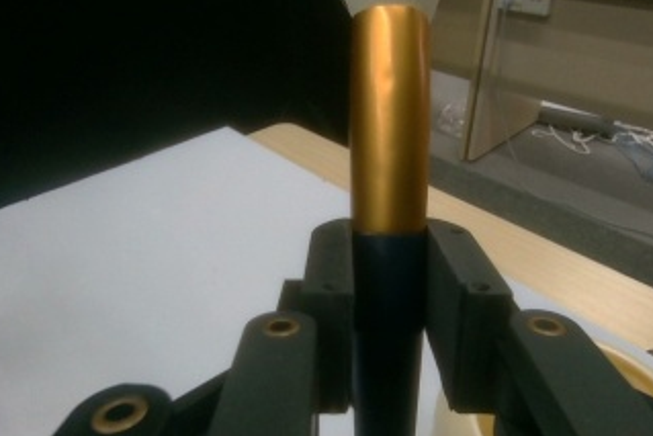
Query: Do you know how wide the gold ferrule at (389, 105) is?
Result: 1.5 cm.
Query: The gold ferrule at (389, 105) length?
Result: 4.1 cm.
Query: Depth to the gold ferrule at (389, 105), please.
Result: 8.2 cm.
